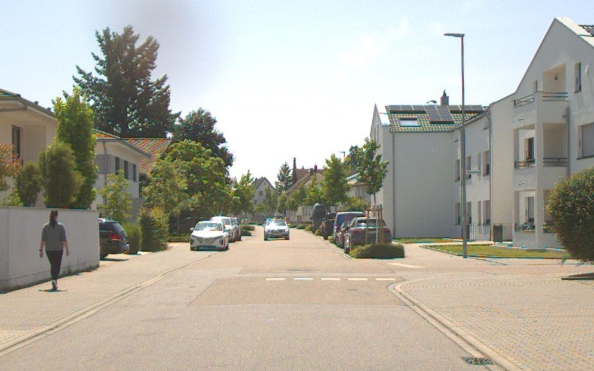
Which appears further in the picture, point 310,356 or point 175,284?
point 175,284

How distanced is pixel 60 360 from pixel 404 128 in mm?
58797

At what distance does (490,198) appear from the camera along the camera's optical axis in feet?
185

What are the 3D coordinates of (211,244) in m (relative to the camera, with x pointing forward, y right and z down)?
(49.49, -4.36, 2.90)

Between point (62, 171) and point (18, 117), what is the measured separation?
14.4 meters

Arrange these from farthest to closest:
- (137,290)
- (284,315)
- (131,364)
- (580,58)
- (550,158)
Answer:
1. (550,158)
2. (580,58)
3. (137,290)
4. (284,315)
5. (131,364)

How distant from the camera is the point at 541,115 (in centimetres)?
4342

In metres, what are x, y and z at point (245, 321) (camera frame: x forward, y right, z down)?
(14.56, -0.77, 1.96)

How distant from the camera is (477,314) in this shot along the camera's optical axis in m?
15.3

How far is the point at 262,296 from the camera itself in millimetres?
19212

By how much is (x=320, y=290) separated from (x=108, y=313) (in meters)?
5.34

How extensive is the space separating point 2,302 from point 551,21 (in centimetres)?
3330

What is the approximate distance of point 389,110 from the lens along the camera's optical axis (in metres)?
72.0

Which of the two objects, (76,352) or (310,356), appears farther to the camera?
(76,352)

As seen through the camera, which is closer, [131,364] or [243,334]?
[131,364]

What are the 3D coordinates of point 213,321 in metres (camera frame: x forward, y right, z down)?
(14.76, -1.28, 1.99)

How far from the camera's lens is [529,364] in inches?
396

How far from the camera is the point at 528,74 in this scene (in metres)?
48.6

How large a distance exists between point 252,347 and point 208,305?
5.83 m

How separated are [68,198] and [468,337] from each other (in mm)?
18677

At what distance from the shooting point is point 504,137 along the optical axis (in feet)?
184

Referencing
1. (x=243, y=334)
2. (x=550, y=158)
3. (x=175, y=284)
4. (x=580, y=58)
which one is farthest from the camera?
(x=550, y=158)

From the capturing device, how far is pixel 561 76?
4688 cm
